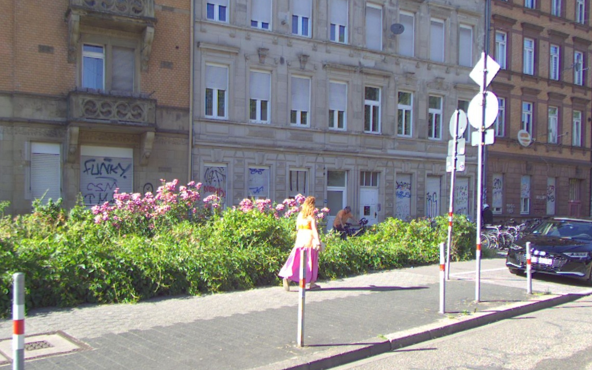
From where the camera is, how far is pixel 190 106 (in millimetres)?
18493

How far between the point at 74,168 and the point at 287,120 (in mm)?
8453

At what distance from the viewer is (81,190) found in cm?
1668

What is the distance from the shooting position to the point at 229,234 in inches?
413

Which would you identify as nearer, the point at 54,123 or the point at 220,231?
the point at 220,231

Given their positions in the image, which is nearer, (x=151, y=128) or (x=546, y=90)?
(x=151, y=128)

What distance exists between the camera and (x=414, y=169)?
24.2 m

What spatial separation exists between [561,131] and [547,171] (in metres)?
2.61

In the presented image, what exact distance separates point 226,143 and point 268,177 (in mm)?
2272

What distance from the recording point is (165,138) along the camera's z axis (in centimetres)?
1812

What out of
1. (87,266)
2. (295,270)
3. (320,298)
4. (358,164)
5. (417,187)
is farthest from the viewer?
(417,187)

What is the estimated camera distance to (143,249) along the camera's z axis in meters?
8.92

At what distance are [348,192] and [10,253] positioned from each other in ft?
55.2

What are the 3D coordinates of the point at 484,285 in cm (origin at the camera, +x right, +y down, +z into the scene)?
(362, 191, 1053)

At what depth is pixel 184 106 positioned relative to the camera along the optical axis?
18.5 meters

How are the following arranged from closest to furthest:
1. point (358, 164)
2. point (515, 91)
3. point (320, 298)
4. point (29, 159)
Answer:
point (320, 298)
point (29, 159)
point (358, 164)
point (515, 91)

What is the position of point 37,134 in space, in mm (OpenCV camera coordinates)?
(-8307, -1592, 15855)

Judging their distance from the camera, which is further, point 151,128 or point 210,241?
point 151,128

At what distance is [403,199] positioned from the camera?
24121mm

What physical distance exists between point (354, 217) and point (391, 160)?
212 inches

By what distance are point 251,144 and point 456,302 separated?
41.1 ft

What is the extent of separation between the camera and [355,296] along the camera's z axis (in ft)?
28.6

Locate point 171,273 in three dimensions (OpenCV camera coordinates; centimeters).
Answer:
(-209, 143, 846)
